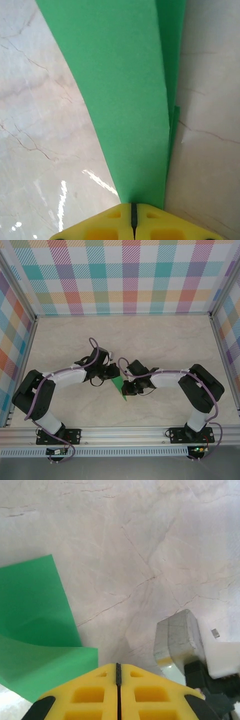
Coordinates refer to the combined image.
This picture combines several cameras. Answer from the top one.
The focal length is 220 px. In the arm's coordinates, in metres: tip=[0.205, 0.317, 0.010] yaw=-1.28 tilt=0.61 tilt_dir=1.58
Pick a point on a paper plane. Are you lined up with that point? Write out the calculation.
Paper plane: at (123, 99)
Spot straight below the gripper: (139, 211)
Offset right in the picture ≈ -0.001 m
Offset up in the picture ≈ 0.049 m
Picture right, in the arm's axes = (cos(yaw), sin(yaw)) = (cos(-1.28), sin(-1.28)) = (0.287, -0.958)
Picture up, in the arm's axes = (-sin(yaw), cos(yaw)) = (0.958, 0.287)
Move = offset right · picture right + offset up · picture up = -0.001 · (0.287, -0.958) + 0.049 · (0.958, 0.287) = (0.047, 0.015) m
New position = tip + move = (0.205, 0.317) + (0.047, 0.015) = (0.252, 0.332) m
Distance to move = √(0.047² + 0.015²) = 0.049 m
Lined up (within 0.02 m)? 0.049 ≥ 0.02, so no
